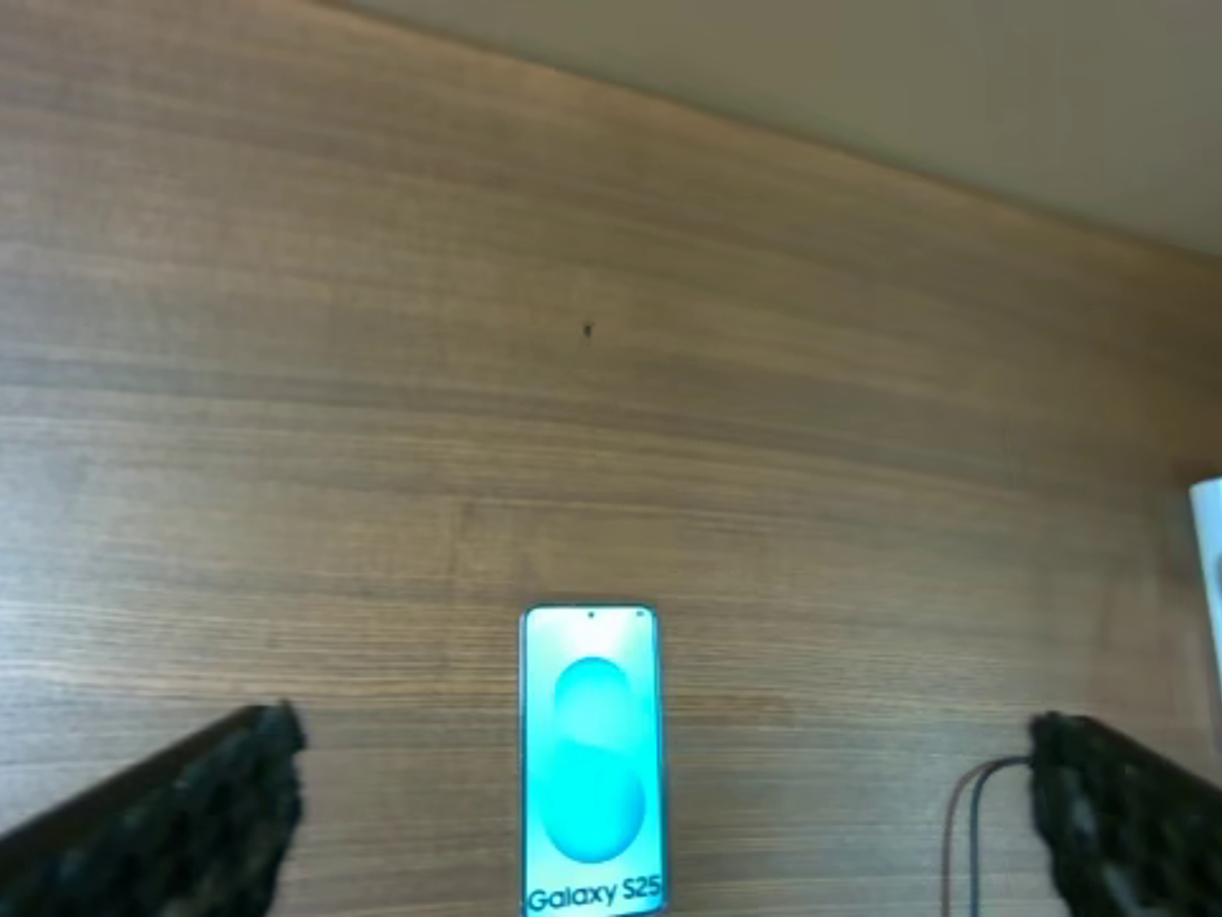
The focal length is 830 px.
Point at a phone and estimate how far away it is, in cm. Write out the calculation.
Location: (589, 645)
Opposite edges: (523, 762), (663, 760)
Apparent size = √((663 − 523)² + (762 − 760)²) = 140 px
Physical size ≈ 6.9 cm
Depth = focal length × physical size / apparent size = 830 × 6.9 / 140 = 40.9 cm
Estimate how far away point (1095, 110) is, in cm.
54.7
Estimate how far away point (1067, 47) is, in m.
0.496
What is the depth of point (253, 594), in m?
0.370
